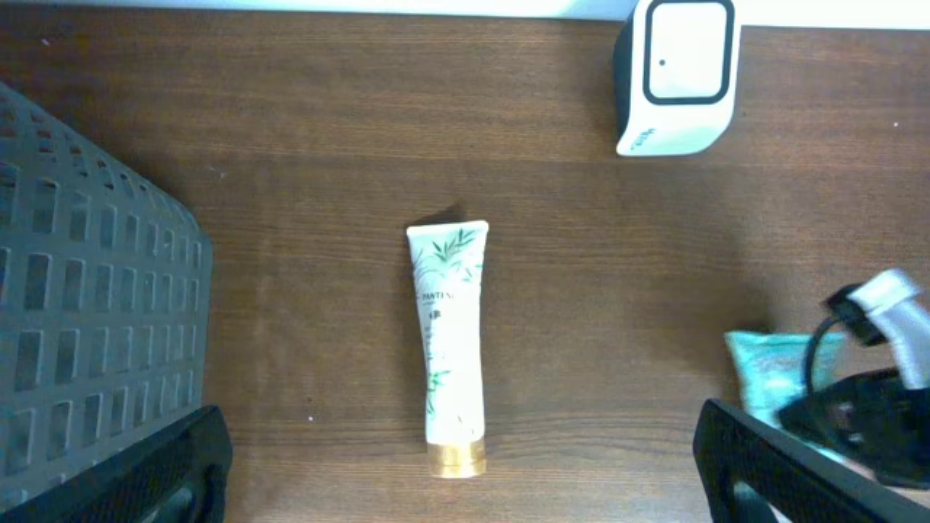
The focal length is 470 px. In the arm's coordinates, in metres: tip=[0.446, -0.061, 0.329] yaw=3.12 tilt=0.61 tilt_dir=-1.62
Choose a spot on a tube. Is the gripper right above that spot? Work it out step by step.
Tube: at (446, 246)
Spot straight below the gripper: (456, 357)
Gap right in the picture ≈ -0.010 m
Gap up in the picture ≈ 0.094 m
Picture right, in the arm's axes = (cos(yaw), sin(yaw)) = (cos(3.12), sin(3.12)) = (-1.000, 0.022)
Picture up, in the arm's axes = (-sin(yaw), cos(yaw)) = (-0.022, -1.000)
Move = gap right × picture right + gap up × picture up = -0.010 × (-1.000, 0.022) + 0.094 × (-0.022, -1.000) = (0.008, -0.094) m
New position = tip + move = (0.446, -0.061) + (0.008, -0.094) = (0.454, -0.155) m
Length of the move = √(0.008² + (-0.094)²) = 0.094 m
Lined up (within 0.02 m)? 0.094 ≥ 0.02, so no
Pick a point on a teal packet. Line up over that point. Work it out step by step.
Teal packet: at (766, 355)
Spot straight below the gripper: (456, 357)
Gap right in the picture ≈ 0.261 m
Gap up in the picture ≈ 0.004 m
Picture right, in the arm's axes = (cos(yaw), sin(yaw)) = (cos(3.12), sin(3.12)) = (-1.000, 0.022)
Picture up, in the arm's axes = (-sin(yaw), cos(yaw)) = (-0.022, -1.000)
Move = gap right × picture right + gap up × picture up = 0.261 × (-1.000, 0.022) + 0.004 × (-0.022, -1.000) = (-0.261, 0.002) m
New position = tip + move = (0.446, -0.061) + (-0.261, 0.002) = (0.185, -0.059) m
Length of the move = √((-0.261)² + 0.002²) = 0.261 m
Lined up before the move (within 0.02 m)? 0.261 ≥ 0.02, so no
